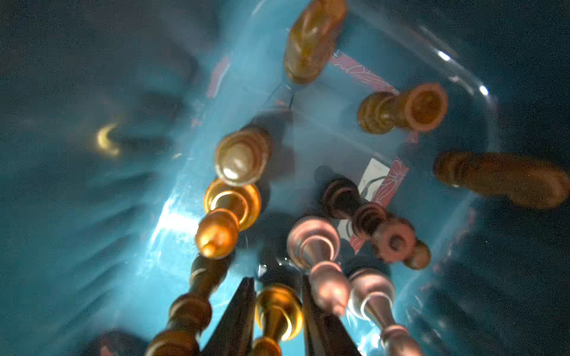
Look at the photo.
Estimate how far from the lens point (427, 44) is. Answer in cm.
8.5 centimetres

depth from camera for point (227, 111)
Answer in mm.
90 millimetres

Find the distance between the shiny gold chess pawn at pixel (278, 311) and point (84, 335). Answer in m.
0.091 metres

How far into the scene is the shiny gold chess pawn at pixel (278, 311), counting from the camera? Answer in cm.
9.5 centimetres

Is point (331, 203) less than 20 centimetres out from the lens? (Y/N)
Y

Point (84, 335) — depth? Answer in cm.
9.3 centimetres

